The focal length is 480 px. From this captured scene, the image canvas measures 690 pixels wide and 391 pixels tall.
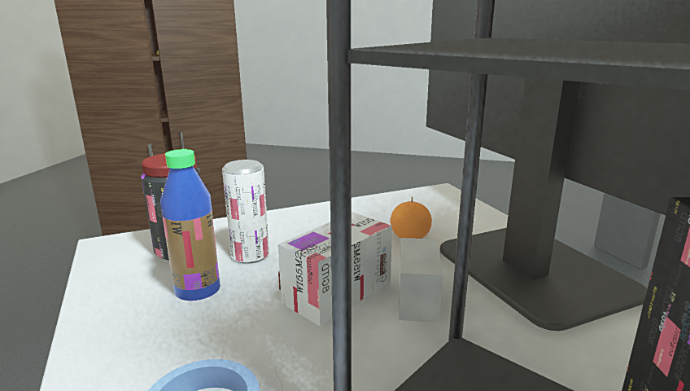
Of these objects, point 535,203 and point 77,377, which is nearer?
point 77,377

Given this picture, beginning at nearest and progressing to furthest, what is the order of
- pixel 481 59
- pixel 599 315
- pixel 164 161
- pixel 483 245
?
pixel 481 59 < pixel 599 315 < pixel 164 161 < pixel 483 245

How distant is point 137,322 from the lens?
0.53m

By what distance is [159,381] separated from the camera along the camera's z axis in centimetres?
40.9

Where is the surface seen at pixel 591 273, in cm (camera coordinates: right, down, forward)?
(31.1, 9.8, 60.2)

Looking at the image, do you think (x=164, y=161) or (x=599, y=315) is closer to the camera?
(x=599, y=315)

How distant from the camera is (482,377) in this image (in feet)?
1.43

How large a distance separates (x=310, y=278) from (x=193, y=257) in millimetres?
145

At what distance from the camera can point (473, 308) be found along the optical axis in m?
0.55

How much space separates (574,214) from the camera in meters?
2.43

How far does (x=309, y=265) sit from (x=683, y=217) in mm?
331

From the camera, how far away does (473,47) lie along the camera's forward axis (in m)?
0.28

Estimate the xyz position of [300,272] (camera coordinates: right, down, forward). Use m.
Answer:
(-0.048, 0.083, 0.516)

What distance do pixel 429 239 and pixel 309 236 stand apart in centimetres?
14.8

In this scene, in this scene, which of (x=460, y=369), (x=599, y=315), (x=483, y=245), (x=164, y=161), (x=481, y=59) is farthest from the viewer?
(x=483, y=245)

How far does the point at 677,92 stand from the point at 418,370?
340 mm

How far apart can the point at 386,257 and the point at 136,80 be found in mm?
1196

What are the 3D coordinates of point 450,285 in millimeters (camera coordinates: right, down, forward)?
(131, 112, 596)

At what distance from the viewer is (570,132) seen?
53.1 cm

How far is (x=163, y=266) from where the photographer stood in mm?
645

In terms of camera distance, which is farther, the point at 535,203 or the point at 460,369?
the point at 535,203

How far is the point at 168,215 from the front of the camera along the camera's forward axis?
0.53 m

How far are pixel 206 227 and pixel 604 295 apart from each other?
46.8 cm
